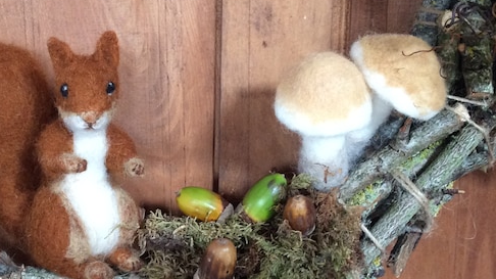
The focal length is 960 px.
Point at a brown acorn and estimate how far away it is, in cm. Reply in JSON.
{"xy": [216, 271], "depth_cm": 42.2}
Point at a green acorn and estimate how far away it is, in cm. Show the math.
Pixel: (200, 203)
Opposite edges: (177, 196), (222, 210)
Span in the image = √((222 - 177)² + (210 - 196)²) = 47 px
True span ≈ 2.3 cm
Distance = focal length · true span / span in the image = 960 · 2.3 / 47 = 47.0 cm
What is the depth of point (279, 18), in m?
0.47
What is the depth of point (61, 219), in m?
0.43
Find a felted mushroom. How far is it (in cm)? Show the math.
Pixel: (325, 114)
Opposite edges: (321, 52), (329, 188)
Span in the image = √((329 - 321)² + (188 - 52)²) = 136 px
True span ≈ 6.0 cm
Distance = focal length · true span / span in the image = 960 · 6.0 / 136 = 42.4 cm
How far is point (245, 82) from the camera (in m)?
0.48
